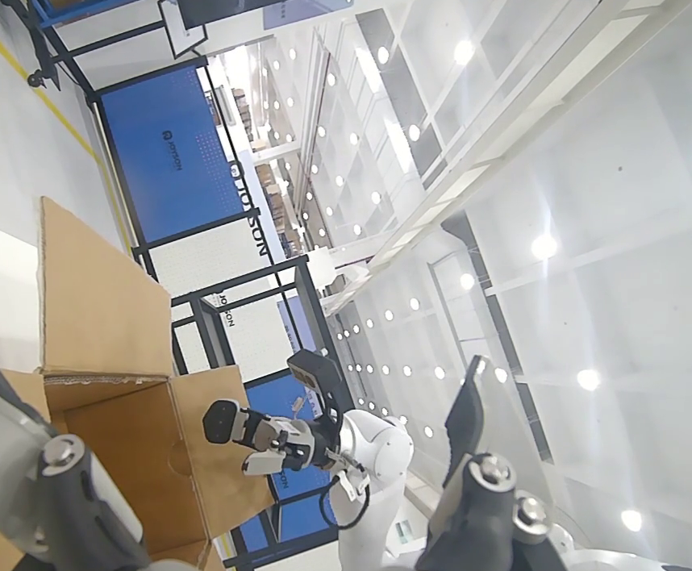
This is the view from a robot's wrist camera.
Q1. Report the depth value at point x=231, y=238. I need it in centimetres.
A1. about 352 centimetres

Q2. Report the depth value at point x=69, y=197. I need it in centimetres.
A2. about 241 centimetres

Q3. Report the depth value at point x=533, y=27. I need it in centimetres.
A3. about 426 centimetres

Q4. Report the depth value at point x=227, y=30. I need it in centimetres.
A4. about 340 centimetres

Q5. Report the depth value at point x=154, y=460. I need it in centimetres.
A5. about 46 centimetres

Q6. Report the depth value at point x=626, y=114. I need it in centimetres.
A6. about 420 centimetres

